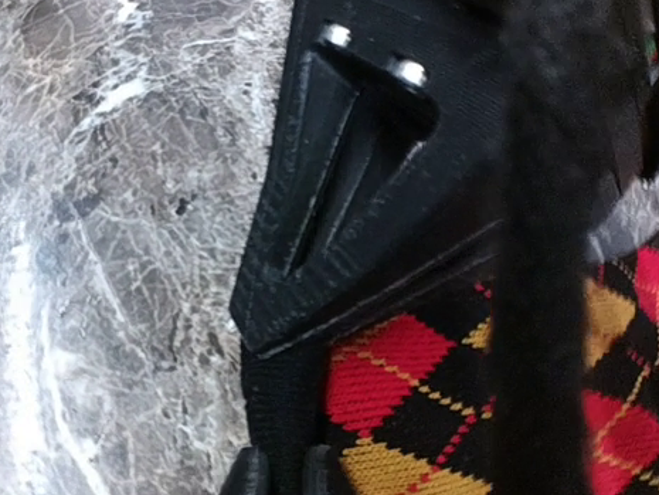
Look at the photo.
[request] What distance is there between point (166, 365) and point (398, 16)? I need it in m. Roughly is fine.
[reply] 0.09 m
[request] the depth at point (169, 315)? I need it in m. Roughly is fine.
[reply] 0.11 m
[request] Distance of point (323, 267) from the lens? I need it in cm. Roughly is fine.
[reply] 9 cm
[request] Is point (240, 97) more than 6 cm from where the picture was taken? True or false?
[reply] True
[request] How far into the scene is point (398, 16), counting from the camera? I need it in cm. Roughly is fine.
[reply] 7 cm
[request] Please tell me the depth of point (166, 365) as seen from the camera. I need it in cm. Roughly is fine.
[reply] 11 cm
